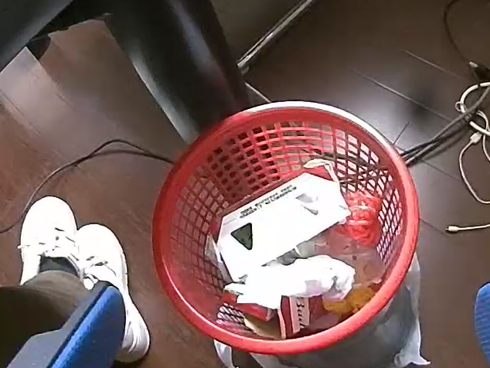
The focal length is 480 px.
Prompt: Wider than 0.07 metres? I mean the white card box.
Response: No.

